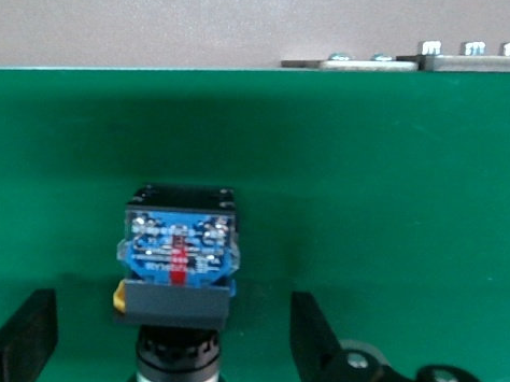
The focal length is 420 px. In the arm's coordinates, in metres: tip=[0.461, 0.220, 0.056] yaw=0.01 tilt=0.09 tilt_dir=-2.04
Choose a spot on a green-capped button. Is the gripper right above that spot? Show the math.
Green-capped button: pixel (179, 293)
Where the gripper would land: (177, 304)
Error right in the image ≈ 0.004 m
Error up in the image ≈ 0.027 m
Image right, in the arm's axes = (cos(yaw), sin(yaw)) = (cos(0.01), sin(0.01)) = (1.000, 0.010)
Image up, in the arm's axes = (-sin(yaw), cos(yaw)) = (-0.010, 1.000)
Move = error right · image right + error up · image up = 0.004 · (1.000, 0.010) + 0.027 · (-0.010, 1.000) = (0.004, 0.027) m
New position = tip + move = (0.461, 0.220) + (0.004, 0.027) = (0.465, 0.247) m
Distance to move = √(0.004² + 0.027²) = 0.027 m
Lined up (within 0.02 m)? 0.027 ≥ 0.02, so no
